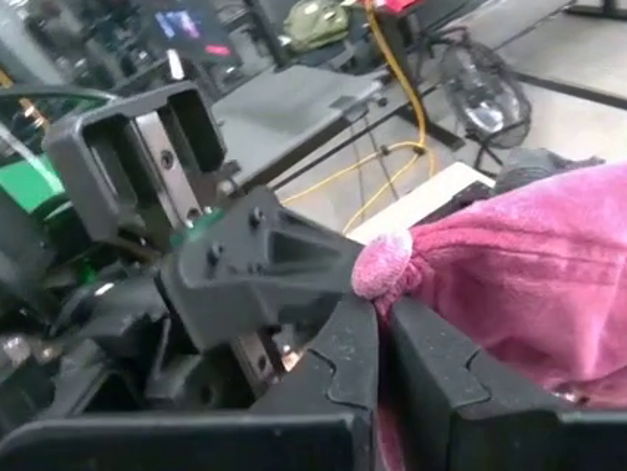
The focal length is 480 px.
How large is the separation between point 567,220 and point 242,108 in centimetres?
134.1

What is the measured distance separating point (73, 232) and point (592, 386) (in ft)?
0.662

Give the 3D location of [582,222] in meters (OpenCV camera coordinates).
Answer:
(0.063, -0.003, 0.108)

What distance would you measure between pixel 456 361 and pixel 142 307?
13.1cm

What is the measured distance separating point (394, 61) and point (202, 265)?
2602 mm

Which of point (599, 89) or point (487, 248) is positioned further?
point (599, 89)

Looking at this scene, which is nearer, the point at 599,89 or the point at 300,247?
the point at 300,247

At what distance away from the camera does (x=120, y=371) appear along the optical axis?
0.159 meters

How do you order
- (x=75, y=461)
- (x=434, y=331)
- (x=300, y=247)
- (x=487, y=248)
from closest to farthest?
(x=75, y=461), (x=434, y=331), (x=487, y=248), (x=300, y=247)

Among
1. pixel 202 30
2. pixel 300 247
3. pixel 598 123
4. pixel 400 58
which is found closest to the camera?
pixel 300 247

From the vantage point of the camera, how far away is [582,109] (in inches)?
90.17

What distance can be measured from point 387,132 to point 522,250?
3012 millimetres

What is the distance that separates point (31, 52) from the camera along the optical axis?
11.542 ft

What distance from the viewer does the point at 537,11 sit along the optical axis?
3256 millimetres

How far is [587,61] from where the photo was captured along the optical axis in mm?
2582

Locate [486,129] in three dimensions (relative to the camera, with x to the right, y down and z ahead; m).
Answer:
(0.755, -0.464, 2.035)

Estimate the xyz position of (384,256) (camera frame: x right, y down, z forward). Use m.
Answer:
(0.015, 0.004, 0.101)

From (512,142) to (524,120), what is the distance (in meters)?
0.131

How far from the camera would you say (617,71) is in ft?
7.796

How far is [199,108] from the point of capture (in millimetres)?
180

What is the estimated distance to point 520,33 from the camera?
314.7 centimetres

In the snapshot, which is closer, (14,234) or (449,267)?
(449,267)

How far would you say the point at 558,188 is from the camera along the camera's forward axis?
0.111 metres
